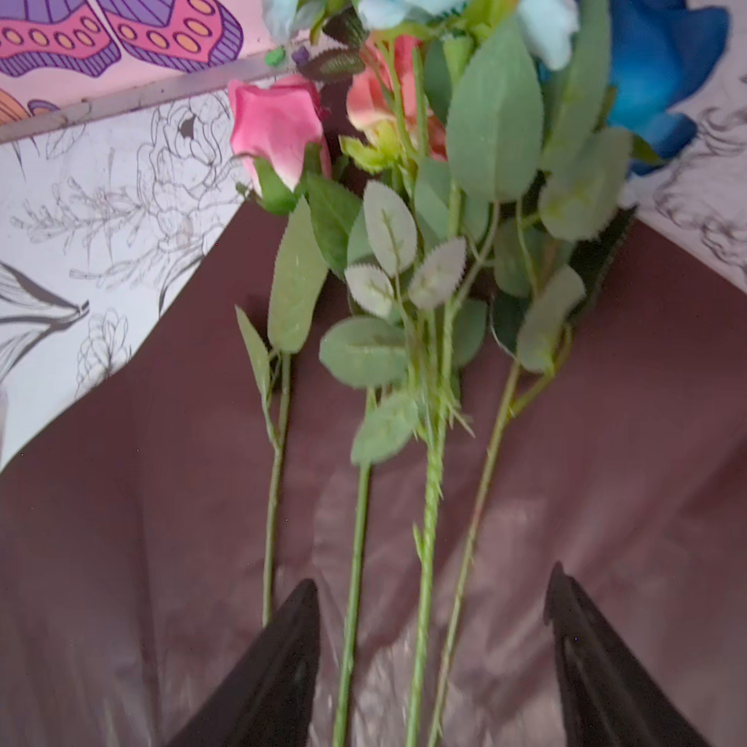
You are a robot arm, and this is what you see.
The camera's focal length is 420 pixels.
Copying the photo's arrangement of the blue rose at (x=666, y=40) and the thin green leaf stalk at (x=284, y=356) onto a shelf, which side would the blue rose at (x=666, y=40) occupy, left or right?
Right
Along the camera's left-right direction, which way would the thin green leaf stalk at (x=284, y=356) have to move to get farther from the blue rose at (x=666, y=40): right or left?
Left
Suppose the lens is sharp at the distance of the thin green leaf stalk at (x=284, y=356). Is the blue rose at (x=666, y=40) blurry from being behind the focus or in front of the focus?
In front of the focus
